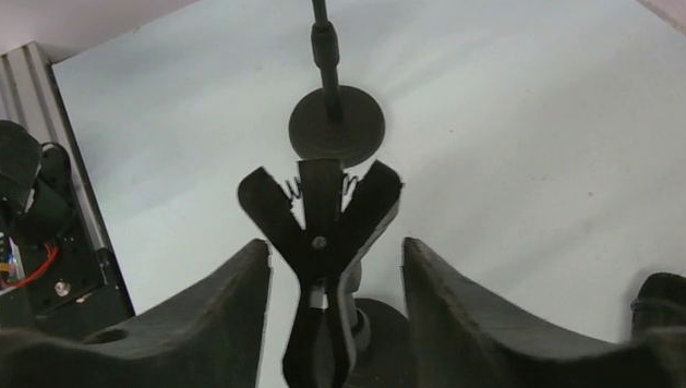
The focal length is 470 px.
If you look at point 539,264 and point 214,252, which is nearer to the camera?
point 539,264

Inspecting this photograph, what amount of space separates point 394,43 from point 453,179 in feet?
0.686

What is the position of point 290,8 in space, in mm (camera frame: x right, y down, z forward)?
(-73, -257, 645)

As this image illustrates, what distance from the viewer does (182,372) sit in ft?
0.213

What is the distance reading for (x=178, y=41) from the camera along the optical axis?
0.632 meters

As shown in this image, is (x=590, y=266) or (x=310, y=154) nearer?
(x=590, y=266)

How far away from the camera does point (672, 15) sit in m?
0.596

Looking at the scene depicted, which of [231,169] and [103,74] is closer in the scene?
[231,169]

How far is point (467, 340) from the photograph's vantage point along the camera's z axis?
0.247 feet

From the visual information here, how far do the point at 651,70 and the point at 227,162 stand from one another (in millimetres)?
505

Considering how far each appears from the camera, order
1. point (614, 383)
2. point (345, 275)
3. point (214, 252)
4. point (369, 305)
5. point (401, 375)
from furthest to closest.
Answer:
point (214, 252) → point (369, 305) → point (401, 375) → point (345, 275) → point (614, 383)

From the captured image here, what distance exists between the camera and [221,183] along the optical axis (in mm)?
519

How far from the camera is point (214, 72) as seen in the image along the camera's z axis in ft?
1.969

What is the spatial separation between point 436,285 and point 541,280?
0.383 meters

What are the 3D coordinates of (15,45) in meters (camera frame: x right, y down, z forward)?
(-0.464, -0.211, 0.651)

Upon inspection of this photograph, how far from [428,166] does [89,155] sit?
39.9cm

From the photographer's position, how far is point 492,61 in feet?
1.877

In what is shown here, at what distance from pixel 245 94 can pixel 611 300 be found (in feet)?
1.483

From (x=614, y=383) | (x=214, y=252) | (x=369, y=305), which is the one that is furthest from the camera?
(x=214, y=252)

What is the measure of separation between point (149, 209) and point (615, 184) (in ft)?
1.620

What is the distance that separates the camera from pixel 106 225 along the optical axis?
50.7 centimetres

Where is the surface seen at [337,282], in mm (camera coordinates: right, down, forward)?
(-2, 26, 137)

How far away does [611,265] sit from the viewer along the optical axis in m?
0.442
